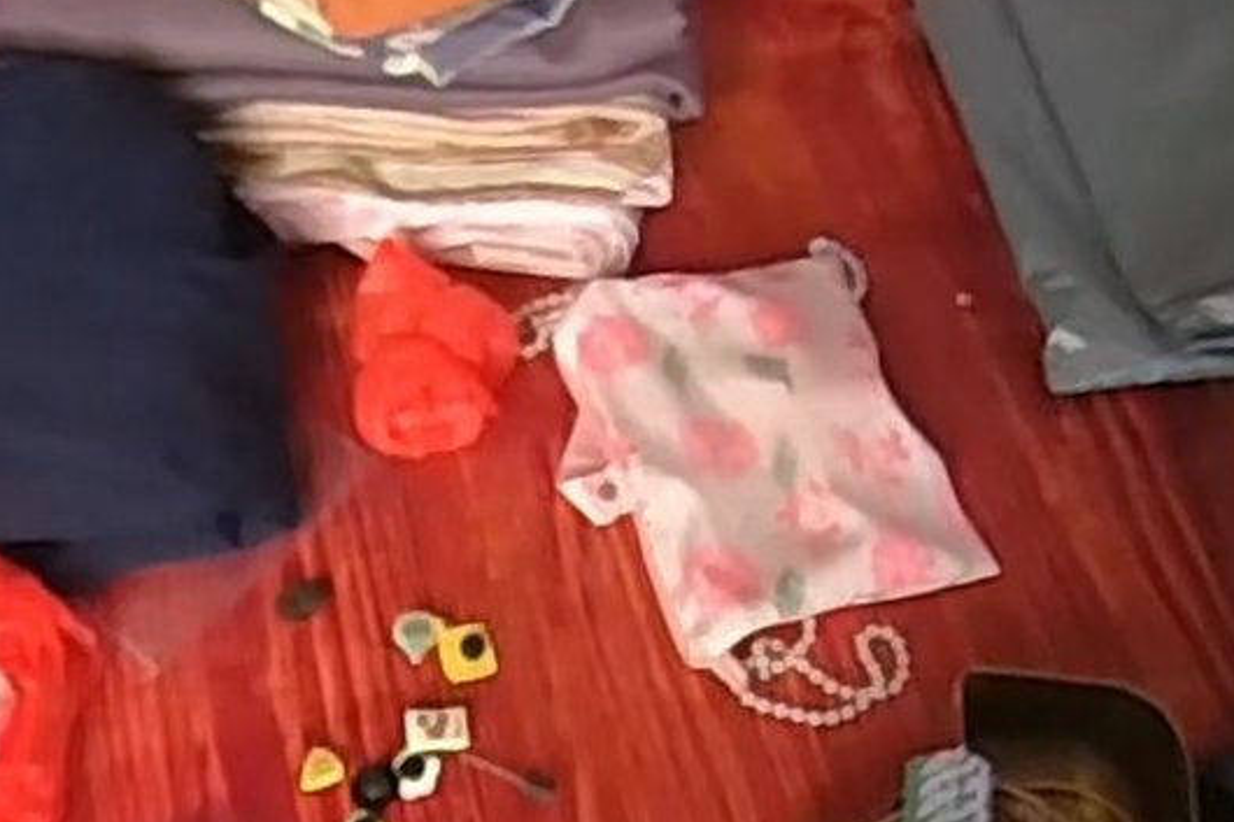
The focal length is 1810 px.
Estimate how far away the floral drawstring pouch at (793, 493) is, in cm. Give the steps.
Edges: (571, 294), (746, 689)
Actual size ≈ 20.2 cm
Size in the image = √((746 - 571)² + (689 - 294)²) = 432 px
Depth = focal length × actual size / size in the image = 1810 × 20.2 / 432 = 84.6 cm
